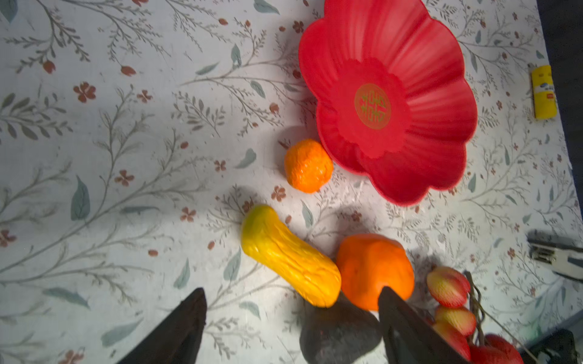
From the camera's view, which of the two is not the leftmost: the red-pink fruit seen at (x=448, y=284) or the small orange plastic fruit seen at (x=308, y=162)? The red-pink fruit
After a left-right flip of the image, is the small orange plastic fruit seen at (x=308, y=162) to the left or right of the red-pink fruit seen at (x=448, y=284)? Right
